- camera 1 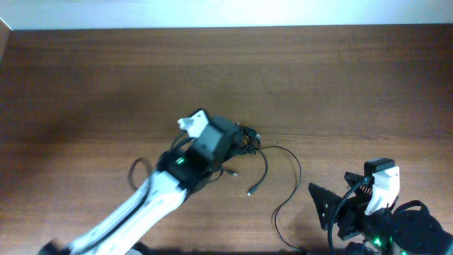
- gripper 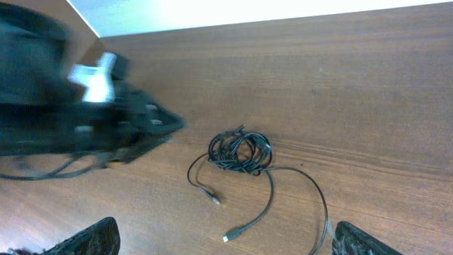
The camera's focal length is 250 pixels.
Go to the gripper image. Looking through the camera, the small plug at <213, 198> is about 18.1 inches away.
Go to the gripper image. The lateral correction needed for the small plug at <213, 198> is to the left.
